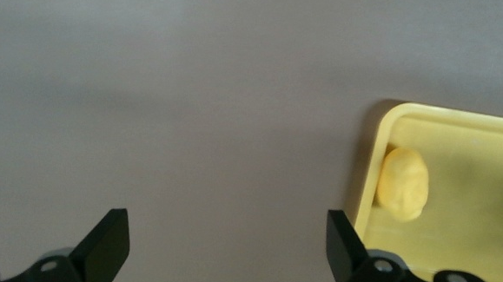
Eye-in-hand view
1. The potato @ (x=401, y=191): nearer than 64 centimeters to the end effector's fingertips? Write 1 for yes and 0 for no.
1
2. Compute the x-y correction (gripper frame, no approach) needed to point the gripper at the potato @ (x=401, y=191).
right 20.0 centimeters and down 6.8 centimeters
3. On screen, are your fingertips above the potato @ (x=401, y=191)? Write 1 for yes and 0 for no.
0
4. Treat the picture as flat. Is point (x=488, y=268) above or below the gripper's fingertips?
below
